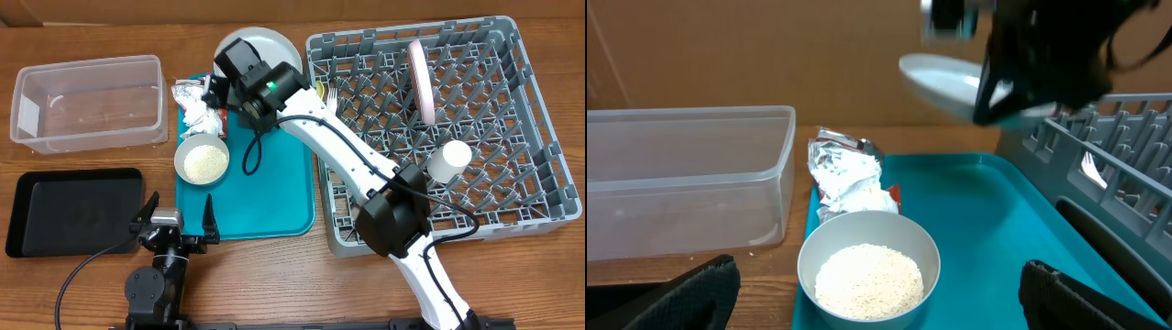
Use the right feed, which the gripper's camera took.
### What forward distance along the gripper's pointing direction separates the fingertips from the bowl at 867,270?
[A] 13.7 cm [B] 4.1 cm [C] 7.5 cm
[A]

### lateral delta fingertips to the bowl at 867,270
Left: 1.2 cm.

